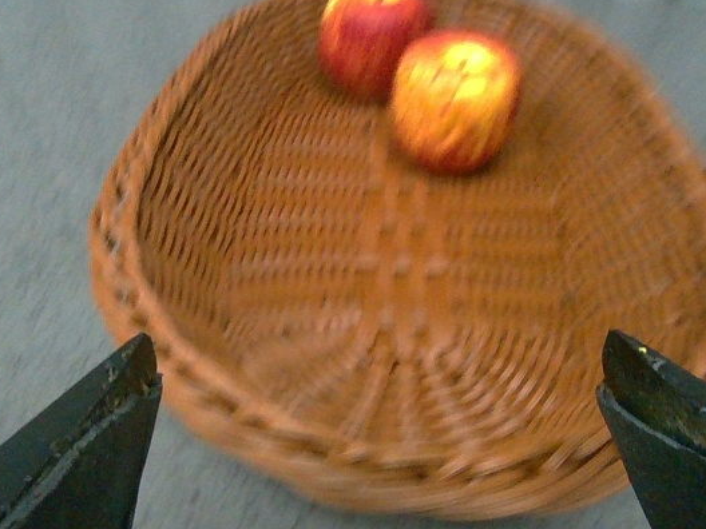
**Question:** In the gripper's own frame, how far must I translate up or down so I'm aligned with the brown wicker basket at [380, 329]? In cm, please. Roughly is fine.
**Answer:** down: 9 centimetres

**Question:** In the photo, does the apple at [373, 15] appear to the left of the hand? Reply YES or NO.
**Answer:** NO

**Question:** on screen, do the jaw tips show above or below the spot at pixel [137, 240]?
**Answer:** below

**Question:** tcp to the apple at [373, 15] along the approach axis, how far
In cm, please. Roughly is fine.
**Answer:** 25 centimetres

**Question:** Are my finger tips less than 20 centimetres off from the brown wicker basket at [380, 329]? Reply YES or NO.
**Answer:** YES

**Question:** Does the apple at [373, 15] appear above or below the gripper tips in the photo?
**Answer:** above

